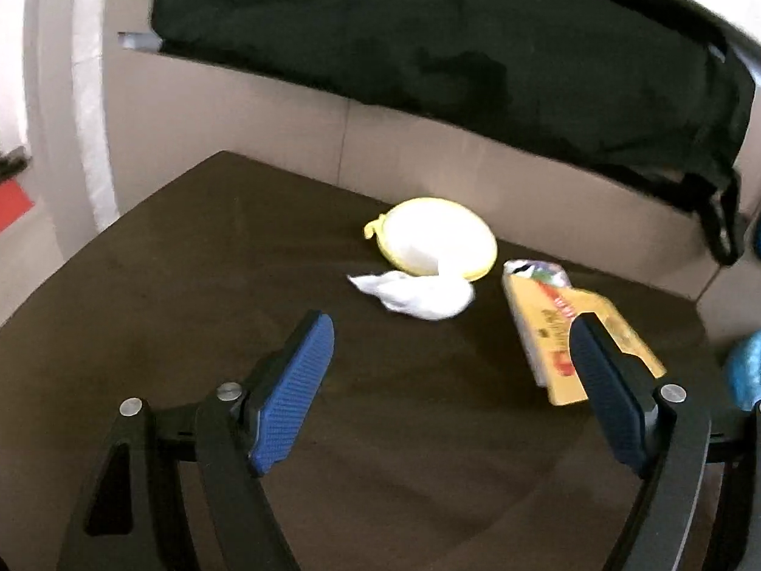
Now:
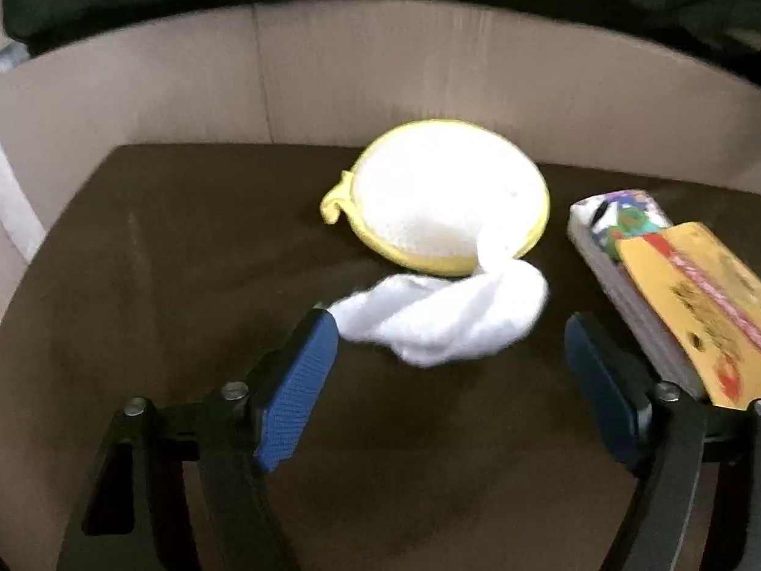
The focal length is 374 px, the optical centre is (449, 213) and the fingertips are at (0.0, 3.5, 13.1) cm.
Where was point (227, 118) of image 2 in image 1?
[311, 161]
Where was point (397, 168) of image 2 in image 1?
[411, 220]
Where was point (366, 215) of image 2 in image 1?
[386, 240]
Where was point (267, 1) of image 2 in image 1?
[358, 99]
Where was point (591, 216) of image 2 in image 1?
[514, 269]
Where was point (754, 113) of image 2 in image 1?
[673, 229]
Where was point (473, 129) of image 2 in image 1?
[462, 209]
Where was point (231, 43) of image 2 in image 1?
[328, 116]
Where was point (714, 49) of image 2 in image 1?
[642, 180]
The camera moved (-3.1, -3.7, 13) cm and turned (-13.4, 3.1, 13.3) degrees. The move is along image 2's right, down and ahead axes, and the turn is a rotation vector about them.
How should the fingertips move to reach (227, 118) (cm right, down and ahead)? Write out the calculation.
Same point in image 1: (311, 161)
Lens distortion: too large to triangulate
Depth by eye ~ 22.2 cm
Right of the camera ~ -15.5 cm
Down from the camera ~ -6.6 cm
From the fingertips = (right, down, depth) - fingertips = (-15.5, -6.6, 22.2) - (0.0, 3.5, 13.1) = (-15.5, -10.1, 9.1) cm
Between the fingers? no
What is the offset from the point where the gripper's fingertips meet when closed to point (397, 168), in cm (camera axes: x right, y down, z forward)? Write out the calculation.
Same point in image 1: (411, 220)
Lens distortion: small
Corrected for the turn = (411, 220) rotated by (13.4, -3.1, -13.3) degrees = (382, 143)
Parallax in y = 143 - 168 = -25 px
Pixels from centre = 143 - 213 = -70 px
Depth = (focal length * move down - pixels from centre * move ahead) / parallax = (374 * (-3.7) - (-70) * 13) / (-25) = (-1383.8 - (-910)) / (-25) = -473.8 / (-25) = 19.0 cm
Right of the camera = (x - centre x) * depth / focal length = (397 - 449) * 19.0 / 374 = -2.6 cm
Down from the camera = (y - centre y) * depth / focal length = (168 - 213) * 19.0 / 374 = -2.3 cm
From the fingertips = (right, down, depth) - fingertips = (-2.6, -2.3, 19.0) - (0.0, 3.5, 13.1) = (-2.6, -5.8, 5.9) cm
Between the fingers? no
